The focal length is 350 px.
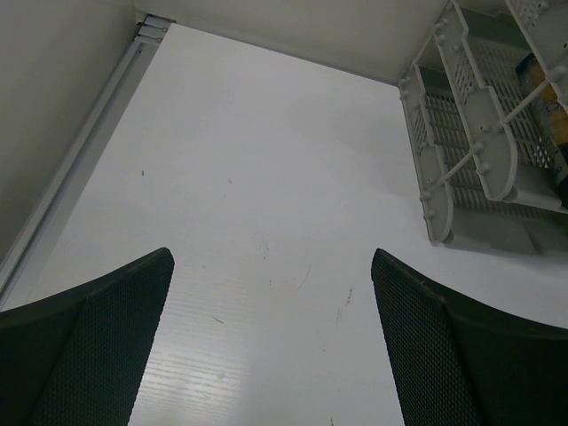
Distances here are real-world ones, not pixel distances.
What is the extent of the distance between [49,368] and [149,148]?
39.1cm

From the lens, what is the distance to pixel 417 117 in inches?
20.72

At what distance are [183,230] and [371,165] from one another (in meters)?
0.277

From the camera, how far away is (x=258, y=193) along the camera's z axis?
43.2 centimetres

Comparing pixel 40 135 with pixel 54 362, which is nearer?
pixel 54 362

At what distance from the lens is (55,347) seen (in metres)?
0.077

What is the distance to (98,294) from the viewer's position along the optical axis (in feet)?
0.312

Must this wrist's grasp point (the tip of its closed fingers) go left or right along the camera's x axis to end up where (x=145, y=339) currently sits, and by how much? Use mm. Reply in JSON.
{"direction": "left", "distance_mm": 43}

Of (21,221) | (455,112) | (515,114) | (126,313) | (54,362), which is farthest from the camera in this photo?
(455,112)

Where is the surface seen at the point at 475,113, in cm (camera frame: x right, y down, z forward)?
(22.0, -11.9, 39.8)

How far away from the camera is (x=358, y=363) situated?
1.165 feet

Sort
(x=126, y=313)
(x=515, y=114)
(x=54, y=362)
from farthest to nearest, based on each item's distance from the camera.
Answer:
1. (x=515, y=114)
2. (x=126, y=313)
3. (x=54, y=362)

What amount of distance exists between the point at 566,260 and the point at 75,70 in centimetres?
70.8

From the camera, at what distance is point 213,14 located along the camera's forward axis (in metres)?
0.562

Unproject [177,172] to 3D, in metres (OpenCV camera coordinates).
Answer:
(-0.128, -0.053, 0.421)

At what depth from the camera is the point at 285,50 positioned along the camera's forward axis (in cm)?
59.5

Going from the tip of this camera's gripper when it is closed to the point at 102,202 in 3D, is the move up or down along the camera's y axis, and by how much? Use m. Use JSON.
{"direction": "up", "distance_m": 0.032}

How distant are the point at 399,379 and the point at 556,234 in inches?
20.96

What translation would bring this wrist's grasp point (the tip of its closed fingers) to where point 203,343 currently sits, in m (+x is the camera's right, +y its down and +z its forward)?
(-0.070, 0.105, 0.182)

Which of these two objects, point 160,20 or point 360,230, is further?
point 160,20

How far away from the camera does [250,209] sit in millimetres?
418

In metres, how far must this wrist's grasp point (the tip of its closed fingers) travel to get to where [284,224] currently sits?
0.269

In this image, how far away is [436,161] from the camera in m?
0.460

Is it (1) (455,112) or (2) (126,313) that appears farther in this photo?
(1) (455,112)

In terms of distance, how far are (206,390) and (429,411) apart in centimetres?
27.4

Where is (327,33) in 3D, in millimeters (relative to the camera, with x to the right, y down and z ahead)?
(71, -301, 568)

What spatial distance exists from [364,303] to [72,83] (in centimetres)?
43.8
